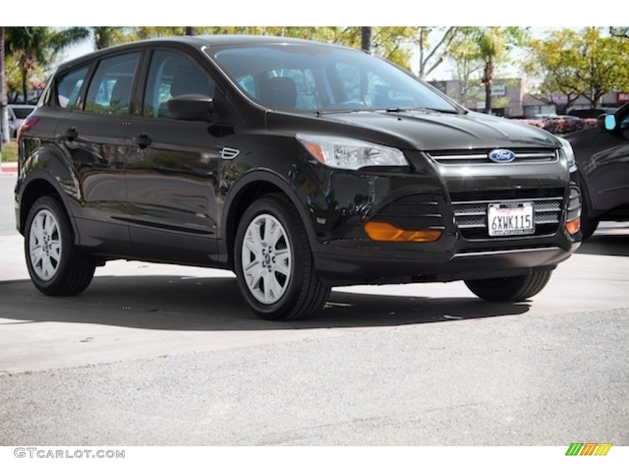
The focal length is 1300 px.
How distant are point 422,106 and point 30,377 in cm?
354

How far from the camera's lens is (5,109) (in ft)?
135

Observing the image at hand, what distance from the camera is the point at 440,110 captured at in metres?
8.44

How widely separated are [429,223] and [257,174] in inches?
42.8

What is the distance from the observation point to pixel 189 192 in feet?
26.7

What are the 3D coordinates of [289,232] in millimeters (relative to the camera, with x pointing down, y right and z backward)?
(-19, -147, -7461)

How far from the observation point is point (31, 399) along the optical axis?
5.52 meters

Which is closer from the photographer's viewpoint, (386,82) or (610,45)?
(386,82)

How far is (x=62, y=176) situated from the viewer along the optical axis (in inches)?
363

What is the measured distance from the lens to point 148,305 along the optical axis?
344 inches

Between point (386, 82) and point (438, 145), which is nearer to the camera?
point (438, 145)

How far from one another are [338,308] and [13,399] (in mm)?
3244

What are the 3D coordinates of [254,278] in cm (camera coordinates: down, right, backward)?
(25, -36, -773)

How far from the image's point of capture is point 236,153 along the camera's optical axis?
7805 mm

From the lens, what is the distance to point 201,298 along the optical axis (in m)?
9.08

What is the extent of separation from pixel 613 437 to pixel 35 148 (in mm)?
5979

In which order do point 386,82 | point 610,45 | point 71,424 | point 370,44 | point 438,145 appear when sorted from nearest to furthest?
1. point 71,424
2. point 438,145
3. point 386,82
4. point 370,44
5. point 610,45

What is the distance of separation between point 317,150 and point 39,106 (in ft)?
11.0

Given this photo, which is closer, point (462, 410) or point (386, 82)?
point (462, 410)

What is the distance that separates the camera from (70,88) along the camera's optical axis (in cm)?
963

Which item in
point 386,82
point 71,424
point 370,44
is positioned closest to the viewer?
point 71,424

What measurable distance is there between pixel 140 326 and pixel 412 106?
2.27 meters

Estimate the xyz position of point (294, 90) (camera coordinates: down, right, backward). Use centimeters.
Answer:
(-92, -13, -816)
